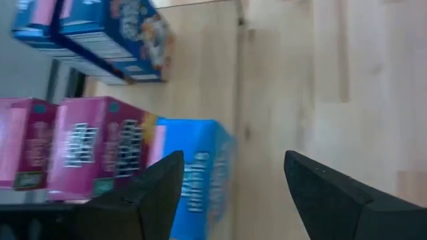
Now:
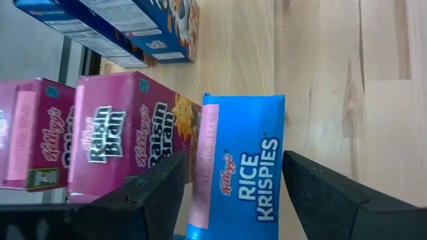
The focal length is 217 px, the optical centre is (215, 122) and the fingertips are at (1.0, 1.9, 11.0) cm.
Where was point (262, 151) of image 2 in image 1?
[195, 161]
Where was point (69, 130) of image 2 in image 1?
[52, 140]
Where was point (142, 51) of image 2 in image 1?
[122, 72]
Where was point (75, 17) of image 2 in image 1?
[63, 46]
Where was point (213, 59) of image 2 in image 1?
[184, 79]
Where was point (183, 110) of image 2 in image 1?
[151, 125]
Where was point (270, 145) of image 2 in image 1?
[203, 157]
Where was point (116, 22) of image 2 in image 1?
[97, 51]
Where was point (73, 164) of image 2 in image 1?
[54, 168]
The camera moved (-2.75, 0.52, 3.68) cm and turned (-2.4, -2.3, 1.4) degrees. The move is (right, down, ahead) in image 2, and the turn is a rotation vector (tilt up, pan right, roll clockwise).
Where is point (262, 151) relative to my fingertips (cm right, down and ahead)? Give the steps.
Match in image 1: (195, 161)
Lens distortion: small
Corrected for the turn = (195, 161) rotated by (2.4, 2.3, -1.4) degrees = (205, 152)
Disparity in x = 205 − 262 = -57 px
Pixels from centre = 205 − 215 = -10 px
Depth = (focal length × move right − pixels from centre × move ahead) / disparity = (217 × (-2.75) − (-10) × 3.68) / (-57) = (-596.75 − (-36.8)) / (-57) = -559.95 / (-57) = 9.8 cm
Right of the camera = (x − centre x) × depth / focal length = (262 − 215) × 9.8 / 217 = 2.1 cm
Down from the camera = (y − centre y) × depth / focal length = (151 − 122) × 9.8 / 217 = 1.3 cm
From the fingertips = (right, down, depth) − fingertips = (2.1, 1.3, 9.8) − (1.0, 1.9, 11.0) = (1.1, -0.6, -1.2) cm
Would closing now pinch that exact spot? yes
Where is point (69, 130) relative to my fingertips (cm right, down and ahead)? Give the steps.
Match in image 1: (52, 140)
Lens distortion: small
Corrected for the turn = (52, 140) rotated by (2.4, 2.3, -1.4) degrees = (66, 134)
Disparity in y = 134 − 130 = 4 px, too small to triangulate
Depth by eye ≈ 15.5 cm
Right of the camera = (x − centre x) × depth / focal length = (69 − 215) × 15.5 / 217 = -10.4 cm
Down from the camera = (y − centre y) × depth / focal length = (130 − 122) × 15.5 / 217 = 0.6 cm
From the fingertips = (right, down, depth) − fingertips = (-10.4, 0.6, 15.5) − (1.0, 1.9, 11.0) = (-11.4, -1.3, 4.5) cm
Would closing now pinch that exact spot? no
